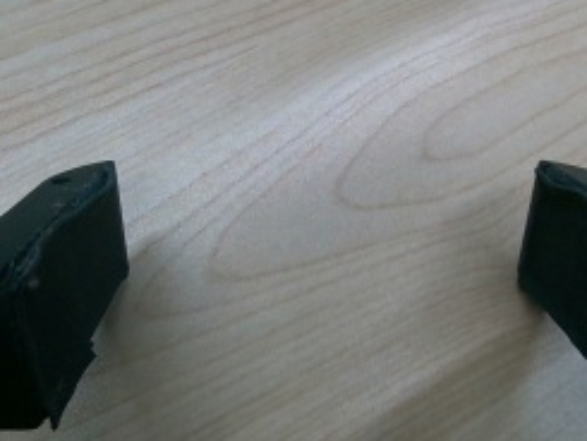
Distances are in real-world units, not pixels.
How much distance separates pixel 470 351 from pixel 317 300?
3.0 centimetres

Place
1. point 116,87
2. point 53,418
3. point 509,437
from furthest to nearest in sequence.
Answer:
point 116,87 → point 509,437 → point 53,418

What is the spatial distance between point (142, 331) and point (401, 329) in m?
0.049

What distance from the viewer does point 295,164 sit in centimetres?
11.3

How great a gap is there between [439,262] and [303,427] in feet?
0.135

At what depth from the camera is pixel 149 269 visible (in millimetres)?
103

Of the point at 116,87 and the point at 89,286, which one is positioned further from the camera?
the point at 116,87

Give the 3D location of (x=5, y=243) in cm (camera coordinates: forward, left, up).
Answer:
(6.6, 3.7, -0.3)

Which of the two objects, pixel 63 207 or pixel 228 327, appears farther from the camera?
pixel 228 327

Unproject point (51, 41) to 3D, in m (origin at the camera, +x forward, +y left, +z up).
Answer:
(0.125, 0.059, 0.044)

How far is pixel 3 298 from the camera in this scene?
6.1 centimetres

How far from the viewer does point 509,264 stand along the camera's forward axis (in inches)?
4.12

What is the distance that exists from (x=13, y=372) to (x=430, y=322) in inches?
2.77

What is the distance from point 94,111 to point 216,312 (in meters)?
0.055

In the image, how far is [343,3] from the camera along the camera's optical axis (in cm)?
13.1

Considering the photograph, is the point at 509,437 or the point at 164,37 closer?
the point at 509,437

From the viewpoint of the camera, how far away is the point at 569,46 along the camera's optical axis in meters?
0.127

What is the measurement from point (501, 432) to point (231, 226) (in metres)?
0.063

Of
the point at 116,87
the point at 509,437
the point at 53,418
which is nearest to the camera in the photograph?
the point at 53,418

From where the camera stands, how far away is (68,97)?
0.119 m

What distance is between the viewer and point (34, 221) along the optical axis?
0.233 ft

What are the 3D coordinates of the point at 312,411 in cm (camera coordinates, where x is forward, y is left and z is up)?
(9.4, -0.3, -3.4)

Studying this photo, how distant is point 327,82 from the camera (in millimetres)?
121
